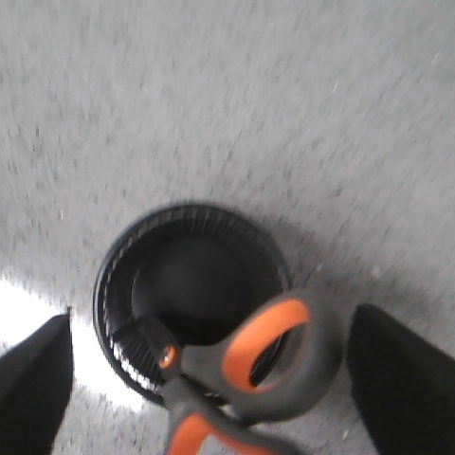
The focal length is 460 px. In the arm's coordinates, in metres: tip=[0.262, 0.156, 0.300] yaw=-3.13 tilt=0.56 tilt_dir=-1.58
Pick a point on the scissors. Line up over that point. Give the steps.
Scissors: pixel (218, 369)
Going straight down, the gripper lands at: (216, 338)
Error right in the picture ≈ 0.001 m
Error up in the picture ≈ -0.009 m
Picture right, in the arm's axes = (cos(yaw), sin(yaw)) = (cos(-3.13), sin(-3.13)) = (-1.000, -0.012)
Picture up, in the arm's axes = (-sin(yaw), cos(yaw)) = (0.012, -1.000)
Move = error right * picture right + error up * picture up = 0.001 * (-1.000, -0.012) + (-0.009) * (0.012, -1.000) = (-0.001, 0.009) m
Goal = tip + move = (0.262, 0.156) + (-0.001, 0.009) = (0.261, 0.165) m
Distance to move = sqrt((-0.001)^2 + 0.009^2) = 0.009 m
Already lined up (within 0.02 m)? 0.009 < 0.02, so yes
